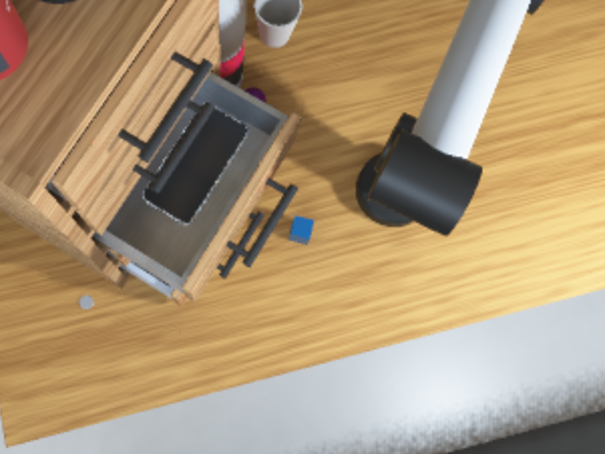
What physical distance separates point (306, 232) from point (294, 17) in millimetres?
332

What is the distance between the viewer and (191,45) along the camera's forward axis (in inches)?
27.80

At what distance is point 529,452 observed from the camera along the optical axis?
1.498 m

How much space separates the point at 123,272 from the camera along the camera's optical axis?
3.612ft

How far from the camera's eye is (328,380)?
1748mm

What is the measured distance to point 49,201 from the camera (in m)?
0.615

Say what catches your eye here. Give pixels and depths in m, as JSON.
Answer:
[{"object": "phone", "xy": [197, 167], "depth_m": 0.909}, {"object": "cup", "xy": [278, 13], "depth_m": 1.196}]

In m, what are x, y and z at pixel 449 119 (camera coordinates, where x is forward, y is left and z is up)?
(0.838, -0.154, 0.115)

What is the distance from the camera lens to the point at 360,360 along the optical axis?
176.3cm

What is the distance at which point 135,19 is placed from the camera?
0.607 metres

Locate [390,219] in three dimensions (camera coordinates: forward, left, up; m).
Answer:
(1.136, -0.125, 0.011)

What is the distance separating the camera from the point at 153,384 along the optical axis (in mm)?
1090
